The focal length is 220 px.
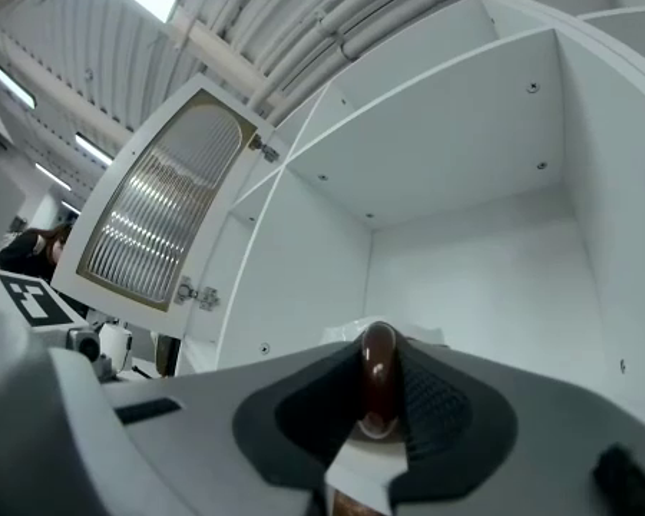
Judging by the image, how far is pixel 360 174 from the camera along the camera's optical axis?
0.32 metres

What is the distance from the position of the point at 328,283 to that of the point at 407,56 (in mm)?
513

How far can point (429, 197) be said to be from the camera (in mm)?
323

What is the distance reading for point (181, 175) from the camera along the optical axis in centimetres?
49.1

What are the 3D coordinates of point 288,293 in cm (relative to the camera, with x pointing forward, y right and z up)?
(32.3, -4.9, -5.1)

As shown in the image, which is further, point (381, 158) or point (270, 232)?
point (270, 232)

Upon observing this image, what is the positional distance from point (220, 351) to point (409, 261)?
326 mm

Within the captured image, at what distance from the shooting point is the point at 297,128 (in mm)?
622

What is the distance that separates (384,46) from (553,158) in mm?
419

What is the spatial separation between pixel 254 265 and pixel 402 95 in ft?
0.90

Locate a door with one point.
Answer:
(154, 212)

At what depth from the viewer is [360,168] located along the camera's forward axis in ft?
1.01

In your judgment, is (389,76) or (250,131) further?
(250,131)

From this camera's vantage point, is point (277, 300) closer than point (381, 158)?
No

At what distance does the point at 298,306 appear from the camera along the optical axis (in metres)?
0.33

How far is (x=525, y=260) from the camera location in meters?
0.22

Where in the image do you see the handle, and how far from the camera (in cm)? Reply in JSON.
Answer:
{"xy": [377, 361], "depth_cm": 9.9}

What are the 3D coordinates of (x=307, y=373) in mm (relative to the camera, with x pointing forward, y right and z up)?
(77, -7, -42)

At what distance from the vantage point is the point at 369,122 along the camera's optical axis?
228 millimetres
